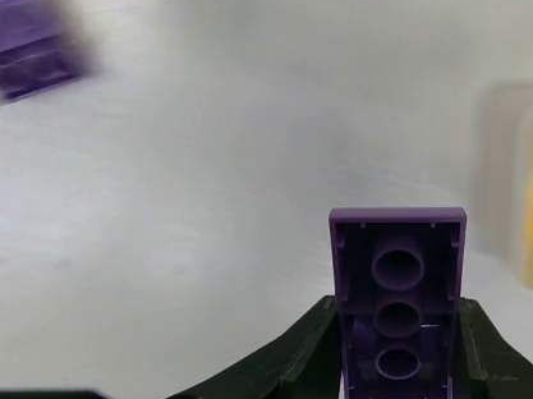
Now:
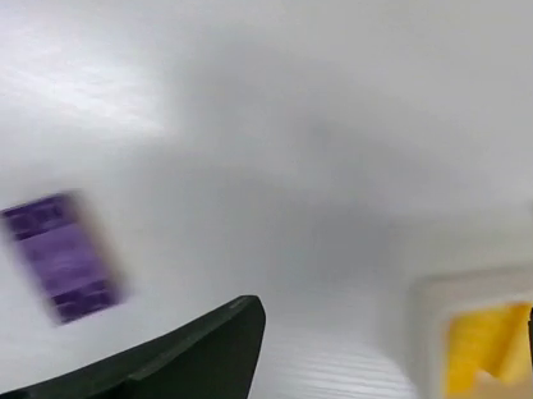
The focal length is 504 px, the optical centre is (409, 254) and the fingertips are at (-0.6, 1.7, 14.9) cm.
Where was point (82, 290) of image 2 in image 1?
[28, 50]
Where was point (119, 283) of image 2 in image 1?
[82, 48]
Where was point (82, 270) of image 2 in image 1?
[25, 18]
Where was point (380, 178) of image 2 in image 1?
out of view
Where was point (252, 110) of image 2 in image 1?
out of view
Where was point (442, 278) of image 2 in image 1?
[529, 86]
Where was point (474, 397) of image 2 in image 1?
out of view
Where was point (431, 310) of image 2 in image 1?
[518, 118]
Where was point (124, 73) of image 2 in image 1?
out of view
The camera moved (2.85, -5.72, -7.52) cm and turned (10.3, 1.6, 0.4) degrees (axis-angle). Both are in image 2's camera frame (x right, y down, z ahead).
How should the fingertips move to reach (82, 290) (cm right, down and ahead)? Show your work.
Match in image 1: (28, 50)
Lens distortion: small
With the camera's turn undone = (28, 50) rotated by (-10.3, -1.6, -0.4) degrees = (26, 149)
Shift in y = 149 - 290 = -141 px
Pixels from centre = 149 - 254 = -105 px
Depth = (focal length * move down - pixels from centre * move ahead) / shift = (504 * (-5.72) - (-105) * (-7.52)) / (-141) = (-2882.88 - 789.6) / (-141) = -3672.48 / (-141) = 26.0 cm
Right of the camera ~ -17.1 cm
Down from the camera ~ 1.9 cm
Offset = (right, down, depth) - fingertips = (-17.1, 1.9, 26.0) - (-0.6, 1.7, 14.9) = (-16.5, 0.2, 11.1) cm
Between the fingers? no
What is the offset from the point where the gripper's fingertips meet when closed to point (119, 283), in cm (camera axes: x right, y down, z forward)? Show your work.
Match in image 1: (82, 48)
Lens distortion: small
With the camera's turn undone = (82, 48) rotated by (-10.3, -1.6, -0.4) degrees = (79, 147)
Shift in y = 147 - 283 = -136 px
Pixels from centre = 147 - 254 = -107 px
Depth = (focal length * move down - pixels from centre * move ahead) / shift = (504 * (-5.72) - (-107) * (-7.52)) / (-136) = (-2882.88 - 804.64) / (-136) = -3687.52 / (-136) = 27.1 cm
Right of the camera = (x - centre x) * depth / focal length = (119 - 409) * 27.1 / 504 = -15.6 cm
Down from the camera = (y - centre y) * depth / focal length = (283 - 254) * 27.1 / 504 = 1.6 cm
Offset = (right, down, depth) - fingertips = (-15.6, 1.6, 27.1) - (-0.6, 1.7, 14.9) = (-15.0, -0.1, 12.2) cm
Between the fingers? no
